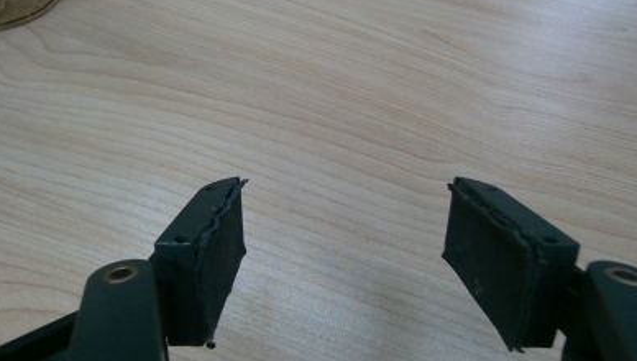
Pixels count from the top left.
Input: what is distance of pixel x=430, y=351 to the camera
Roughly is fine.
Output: 5 inches
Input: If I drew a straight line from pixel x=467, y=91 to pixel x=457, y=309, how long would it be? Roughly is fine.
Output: 5 inches
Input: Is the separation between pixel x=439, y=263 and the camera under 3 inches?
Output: No
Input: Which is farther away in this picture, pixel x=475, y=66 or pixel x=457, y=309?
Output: Pixel x=475, y=66
